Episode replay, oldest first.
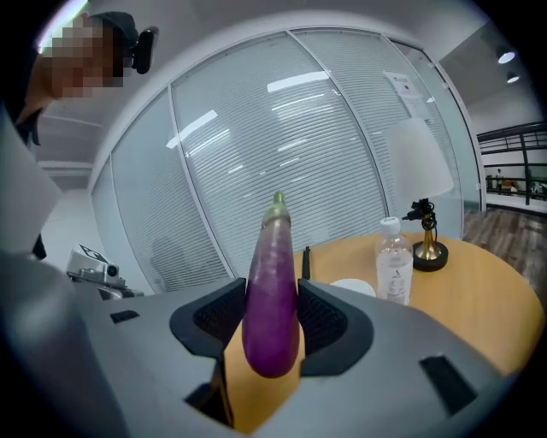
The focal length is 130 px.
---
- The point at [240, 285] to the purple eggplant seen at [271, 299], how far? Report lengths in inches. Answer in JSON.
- {"result_in": 1.1}
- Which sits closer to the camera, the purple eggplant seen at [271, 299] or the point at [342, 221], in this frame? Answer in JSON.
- {"result": "purple eggplant seen at [271, 299]"}
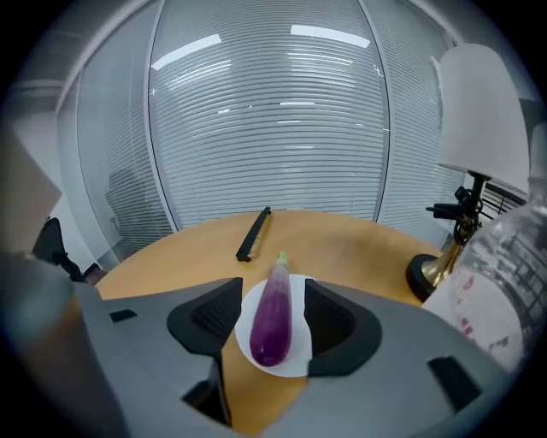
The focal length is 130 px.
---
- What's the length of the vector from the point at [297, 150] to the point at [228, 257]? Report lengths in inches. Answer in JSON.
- {"result_in": 17.8}
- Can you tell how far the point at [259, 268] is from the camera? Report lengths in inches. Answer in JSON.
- {"result_in": 10.1}
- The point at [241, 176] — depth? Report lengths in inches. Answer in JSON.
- {"result_in": 20.5}
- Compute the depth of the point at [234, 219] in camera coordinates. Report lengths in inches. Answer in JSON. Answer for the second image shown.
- {"result_in": 19.5}
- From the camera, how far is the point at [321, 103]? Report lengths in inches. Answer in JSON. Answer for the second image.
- {"result_in": 15.2}
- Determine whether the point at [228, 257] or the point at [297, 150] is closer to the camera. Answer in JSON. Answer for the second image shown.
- {"result": "point at [228, 257]"}
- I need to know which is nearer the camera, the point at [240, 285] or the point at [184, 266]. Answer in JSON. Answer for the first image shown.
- {"result": "point at [240, 285]"}
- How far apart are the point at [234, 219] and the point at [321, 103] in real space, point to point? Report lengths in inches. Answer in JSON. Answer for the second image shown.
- {"result_in": 22.5}
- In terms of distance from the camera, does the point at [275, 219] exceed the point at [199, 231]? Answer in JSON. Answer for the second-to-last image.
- {"result": false}
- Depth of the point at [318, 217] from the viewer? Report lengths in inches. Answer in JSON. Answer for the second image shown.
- {"result_in": 17.5}
